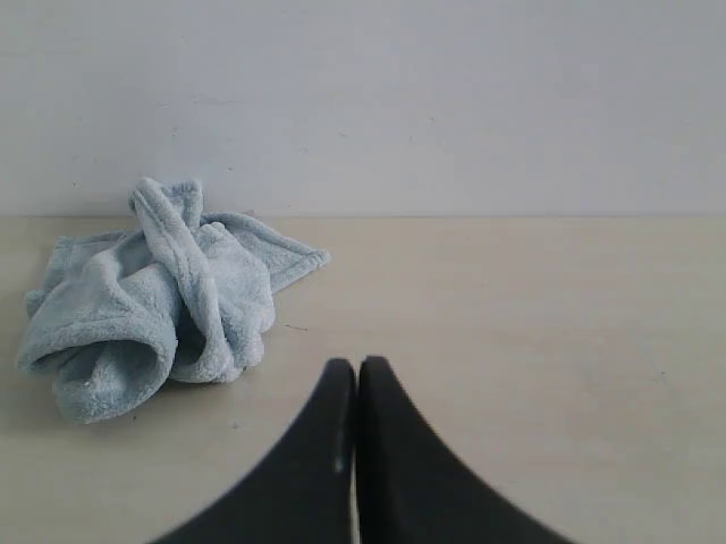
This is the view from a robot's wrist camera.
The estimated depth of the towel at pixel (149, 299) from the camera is 383 mm.
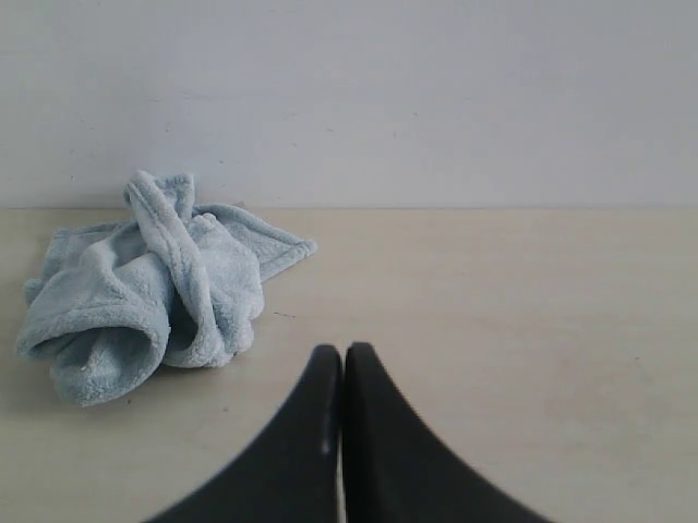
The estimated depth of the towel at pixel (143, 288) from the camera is 383 mm.
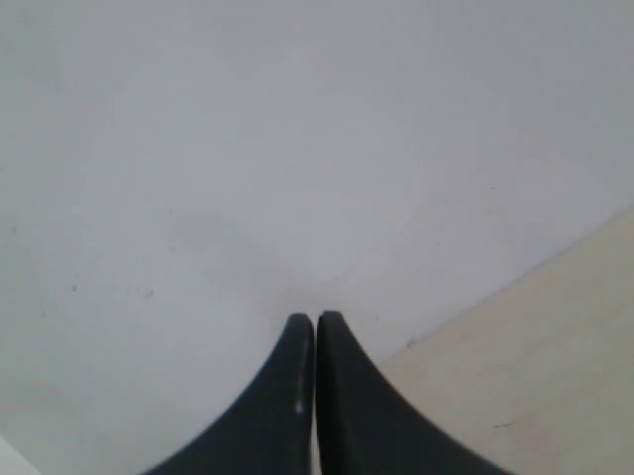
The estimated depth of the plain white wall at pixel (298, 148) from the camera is 607 mm.
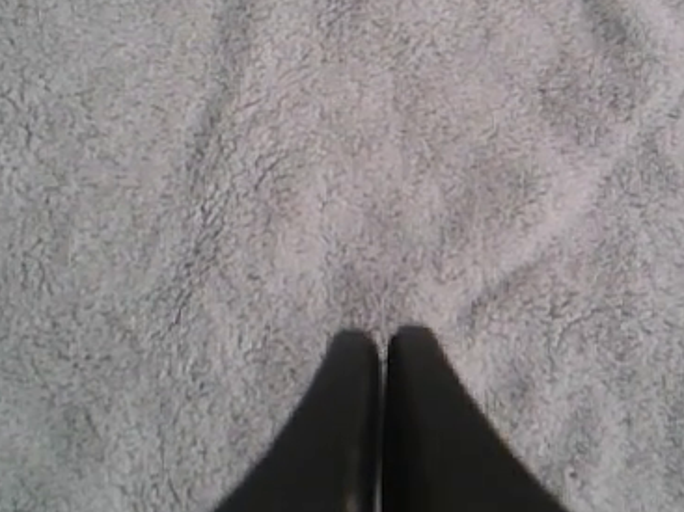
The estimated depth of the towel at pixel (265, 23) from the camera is 210 mm.
